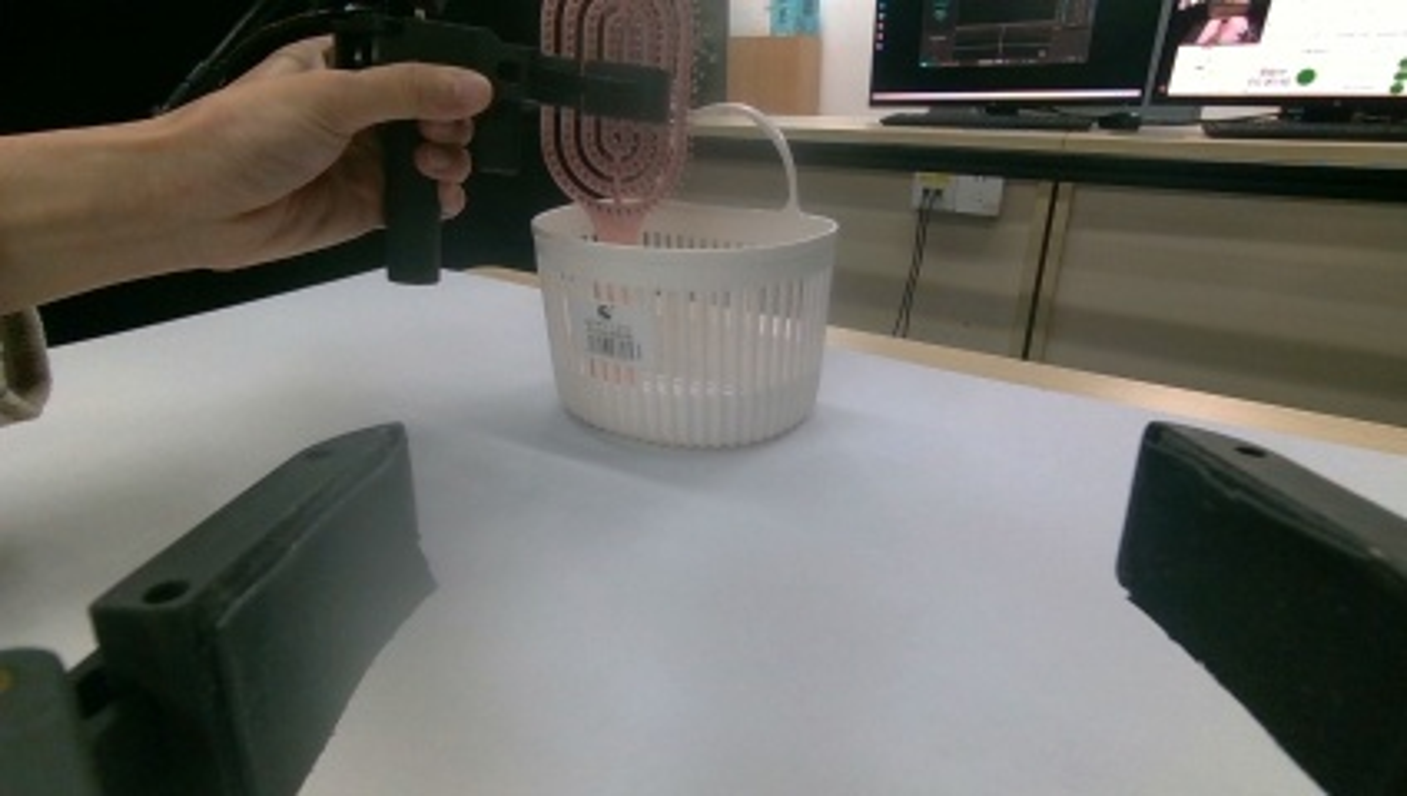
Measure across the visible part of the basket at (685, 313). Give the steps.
True span ≈ 14.3 cm
Edges: (546, 302), (835, 258)
Span in the image = √((835 - 546)² + (302 - 258)²) = 292 px
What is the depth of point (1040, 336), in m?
1.461
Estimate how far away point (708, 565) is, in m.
0.272
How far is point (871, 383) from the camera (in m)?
0.430
